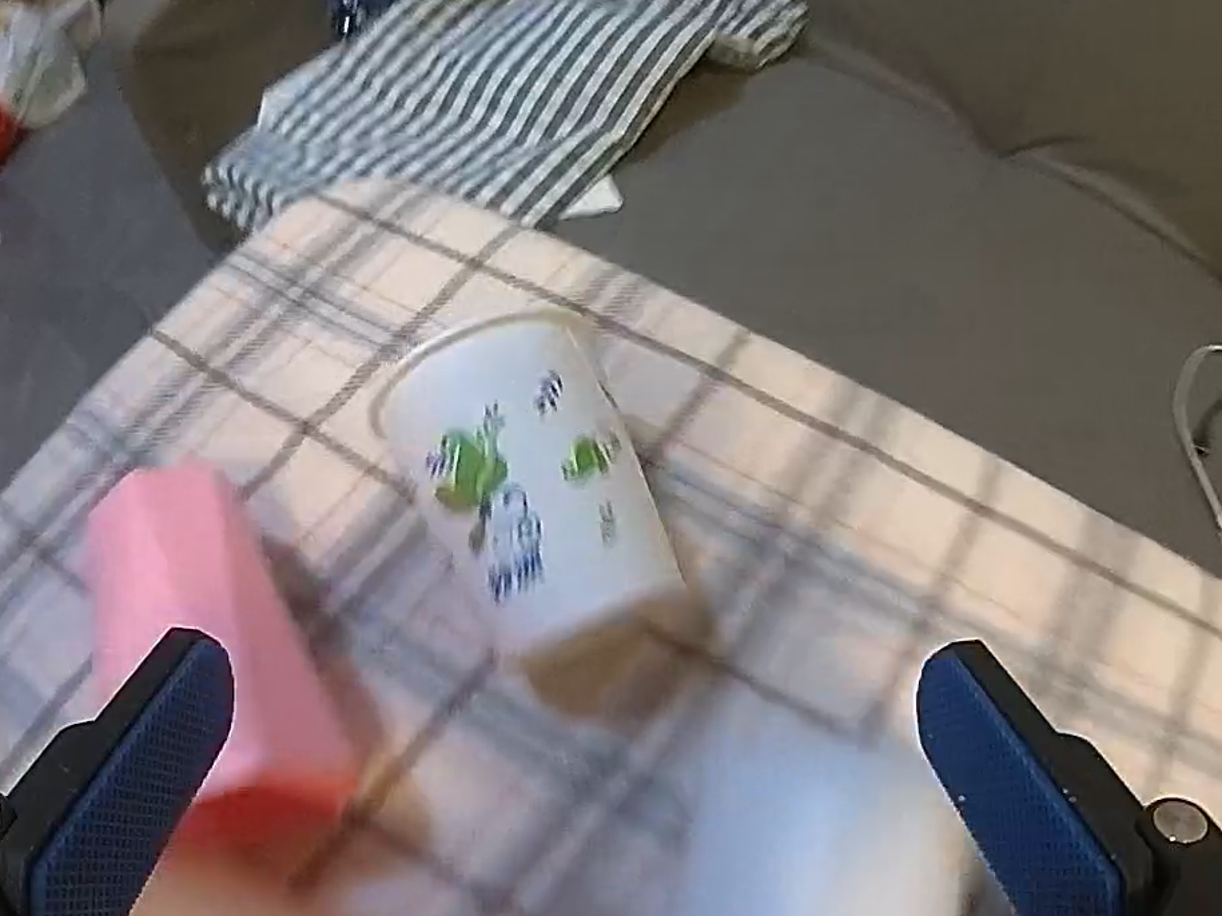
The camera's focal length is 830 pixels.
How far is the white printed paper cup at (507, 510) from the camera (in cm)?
20.9
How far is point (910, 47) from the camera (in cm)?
67.5
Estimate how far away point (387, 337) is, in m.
0.29
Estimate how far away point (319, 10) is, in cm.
70.7
